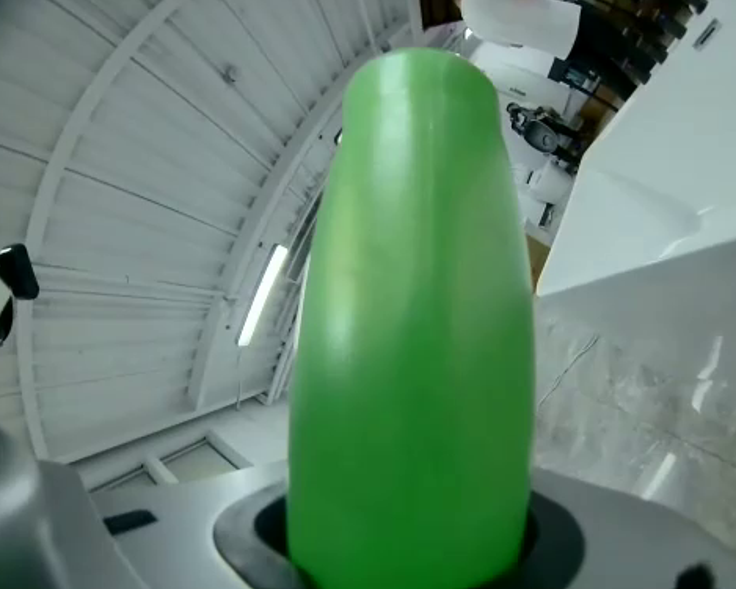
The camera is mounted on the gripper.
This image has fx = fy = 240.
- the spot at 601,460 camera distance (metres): 0.5
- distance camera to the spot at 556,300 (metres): 0.6
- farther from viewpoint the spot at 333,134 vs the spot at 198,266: spot at 333,134
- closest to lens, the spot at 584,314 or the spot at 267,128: spot at 584,314
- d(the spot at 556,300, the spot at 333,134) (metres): 3.2
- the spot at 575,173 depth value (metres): 2.3
